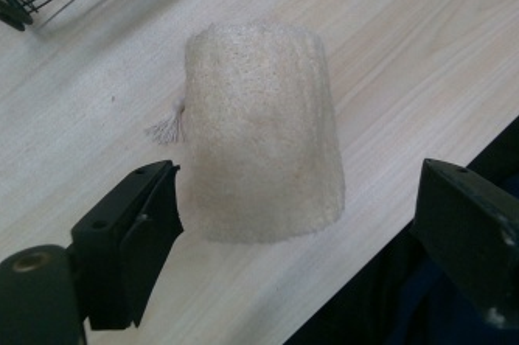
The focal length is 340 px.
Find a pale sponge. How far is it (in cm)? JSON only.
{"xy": [264, 162], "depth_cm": 11.8}
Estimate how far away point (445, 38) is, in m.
0.196
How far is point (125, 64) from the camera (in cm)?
15.9
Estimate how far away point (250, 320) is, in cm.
19.1
